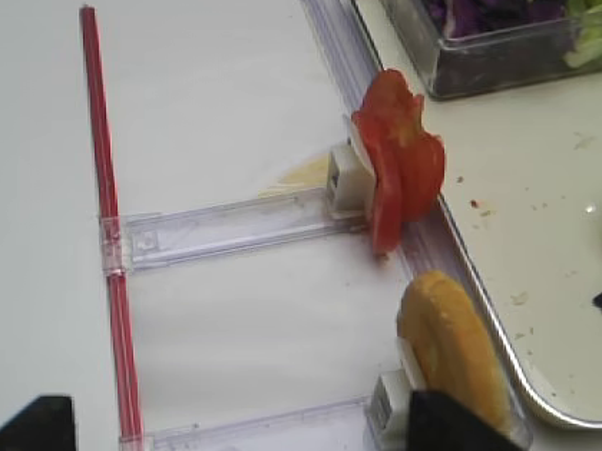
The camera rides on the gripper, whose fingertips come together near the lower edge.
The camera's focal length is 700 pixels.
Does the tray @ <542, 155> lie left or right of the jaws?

Right

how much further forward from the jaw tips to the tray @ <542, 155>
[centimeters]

About 32 cm

